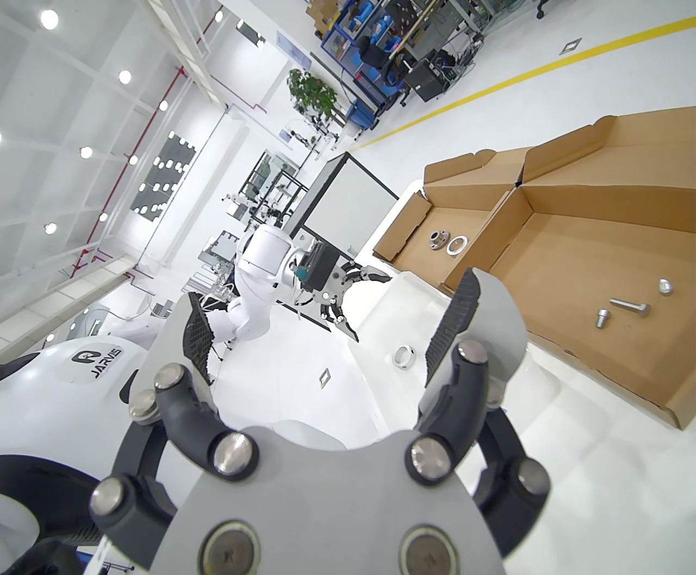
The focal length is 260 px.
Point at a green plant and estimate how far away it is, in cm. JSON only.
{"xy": [310, 92], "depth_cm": 489.4}
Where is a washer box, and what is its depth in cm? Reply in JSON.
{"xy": [463, 188], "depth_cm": 57.8}
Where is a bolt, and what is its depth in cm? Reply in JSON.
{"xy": [602, 314], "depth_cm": 29.1}
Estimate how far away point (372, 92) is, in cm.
476.5
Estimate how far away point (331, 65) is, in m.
4.355
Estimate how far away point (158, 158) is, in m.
5.183
